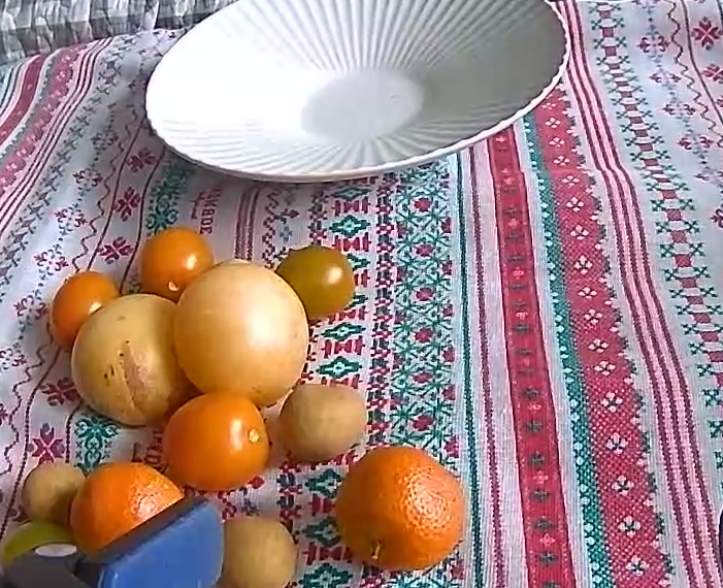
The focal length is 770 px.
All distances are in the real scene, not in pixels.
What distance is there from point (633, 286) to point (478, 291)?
61 mm

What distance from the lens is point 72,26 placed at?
49.6 centimetres

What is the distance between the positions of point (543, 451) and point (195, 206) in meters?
0.20

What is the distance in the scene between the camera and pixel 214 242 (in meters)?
0.34

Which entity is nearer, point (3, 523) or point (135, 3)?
point (3, 523)

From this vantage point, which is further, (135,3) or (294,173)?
(135,3)

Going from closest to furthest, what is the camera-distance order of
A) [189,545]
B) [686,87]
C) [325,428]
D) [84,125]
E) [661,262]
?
[189,545] < [325,428] < [661,262] < [686,87] < [84,125]

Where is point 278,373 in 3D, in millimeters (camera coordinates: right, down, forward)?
(-28, 27, 259)

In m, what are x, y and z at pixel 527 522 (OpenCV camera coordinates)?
(0.050, 0.070, 0.225)

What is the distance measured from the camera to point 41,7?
49.5 cm

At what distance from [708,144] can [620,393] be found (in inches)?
6.18

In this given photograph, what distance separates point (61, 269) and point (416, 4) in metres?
0.24

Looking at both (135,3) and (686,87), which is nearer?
(686,87)

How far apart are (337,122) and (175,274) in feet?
0.42

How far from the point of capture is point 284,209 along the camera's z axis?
337 millimetres

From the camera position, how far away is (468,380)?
10.53 inches

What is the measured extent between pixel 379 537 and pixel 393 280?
0.415 feet

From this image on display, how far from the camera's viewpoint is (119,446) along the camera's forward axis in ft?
0.88

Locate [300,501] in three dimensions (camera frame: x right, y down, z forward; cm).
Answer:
(-2.1, 6.7, 24.5)

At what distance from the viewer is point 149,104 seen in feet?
1.18

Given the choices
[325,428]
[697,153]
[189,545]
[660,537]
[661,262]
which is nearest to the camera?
[189,545]

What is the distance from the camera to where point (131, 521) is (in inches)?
8.59

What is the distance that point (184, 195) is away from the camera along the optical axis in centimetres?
36.0
